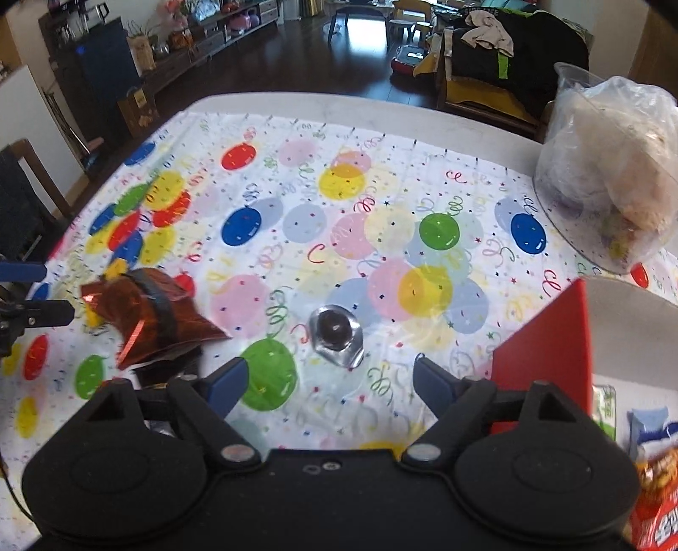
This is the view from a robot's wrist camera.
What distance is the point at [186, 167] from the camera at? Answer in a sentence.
The camera sees the point at [186, 167] at a depth of 0.331 metres.
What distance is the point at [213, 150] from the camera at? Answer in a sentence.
The camera sees the point at [213, 150] at a depth of 0.345 metres.
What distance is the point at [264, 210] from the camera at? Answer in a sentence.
The camera sees the point at [264, 210] at a depth of 0.289 metres.
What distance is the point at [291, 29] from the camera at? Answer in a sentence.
The camera sees the point at [291, 29] at a depth of 2.881 metres.
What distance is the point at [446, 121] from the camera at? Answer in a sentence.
The camera sees the point at [446, 121] at a depth of 0.372 metres.
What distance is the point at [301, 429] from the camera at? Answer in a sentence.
The camera sees the point at [301, 429] at a depth of 0.193 metres.
